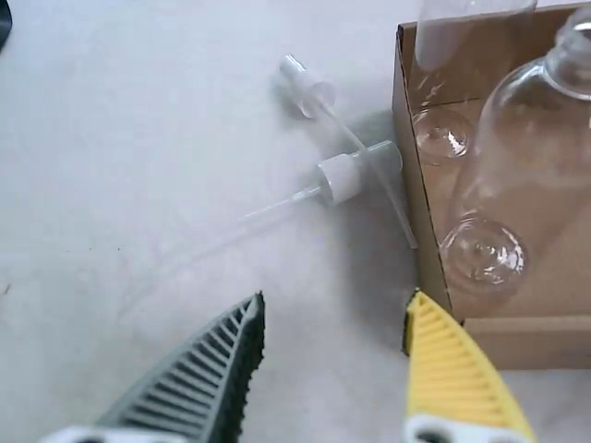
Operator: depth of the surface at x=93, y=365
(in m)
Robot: 0.161 m.
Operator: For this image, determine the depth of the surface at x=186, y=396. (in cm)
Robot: It's about 8.8 cm away.
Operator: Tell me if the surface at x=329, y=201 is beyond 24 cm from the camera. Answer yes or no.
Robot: No.
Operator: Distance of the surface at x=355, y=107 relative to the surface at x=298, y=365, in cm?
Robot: I'd say 12.2 cm.
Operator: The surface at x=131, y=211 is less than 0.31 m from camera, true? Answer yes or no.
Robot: Yes.
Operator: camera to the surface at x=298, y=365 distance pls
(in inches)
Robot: About 6.1 in from the camera.
